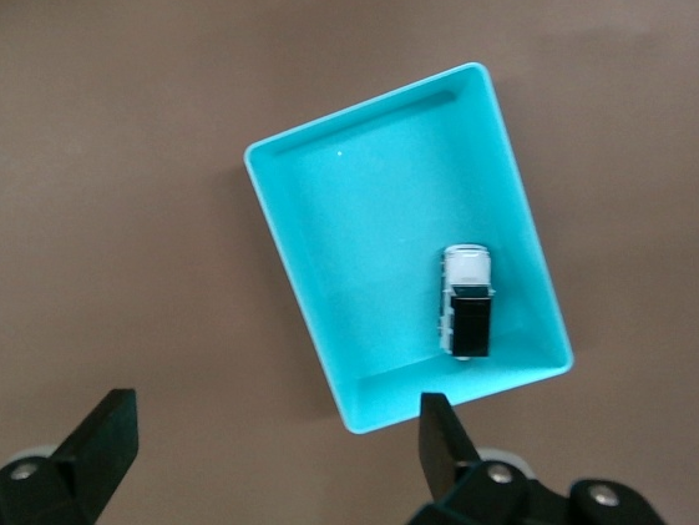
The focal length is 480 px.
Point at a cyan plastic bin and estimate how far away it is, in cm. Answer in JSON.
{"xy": [406, 175], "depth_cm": 56.4}
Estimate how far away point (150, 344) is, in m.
0.616
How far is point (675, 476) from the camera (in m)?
0.600
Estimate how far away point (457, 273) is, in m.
0.543
